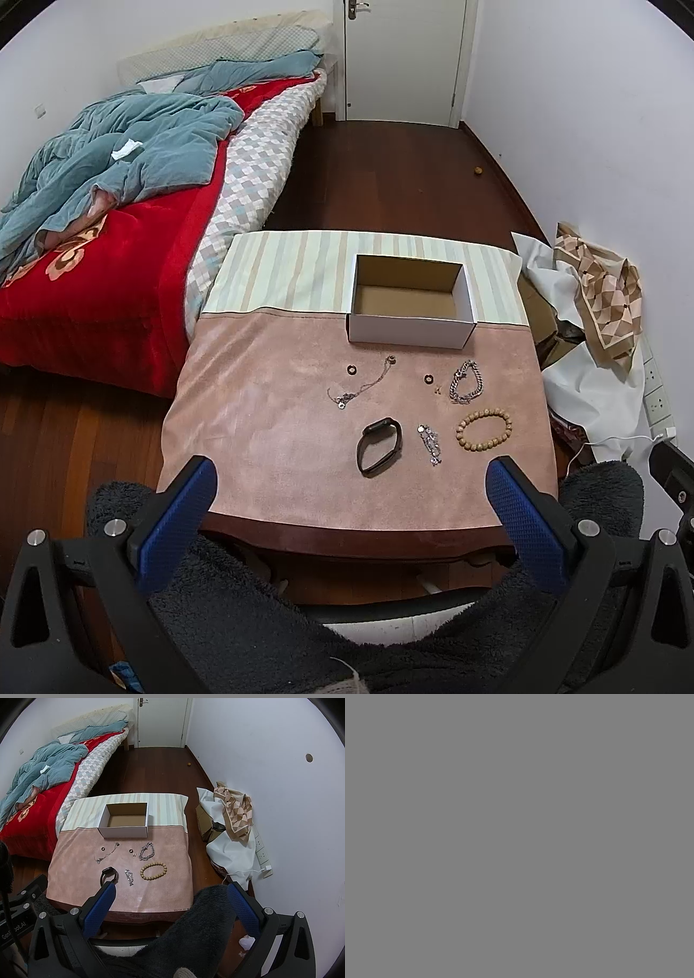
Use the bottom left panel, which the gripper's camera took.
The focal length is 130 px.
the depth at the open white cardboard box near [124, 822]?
About 51.7 cm.
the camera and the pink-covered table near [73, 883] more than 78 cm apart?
No.
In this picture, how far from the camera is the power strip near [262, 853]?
About 70.4 cm.
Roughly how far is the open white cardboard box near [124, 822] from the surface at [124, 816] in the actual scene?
About 2.7 cm.
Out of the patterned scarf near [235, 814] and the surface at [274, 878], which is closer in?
The surface at [274, 878].
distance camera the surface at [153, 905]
About 37.7 cm.
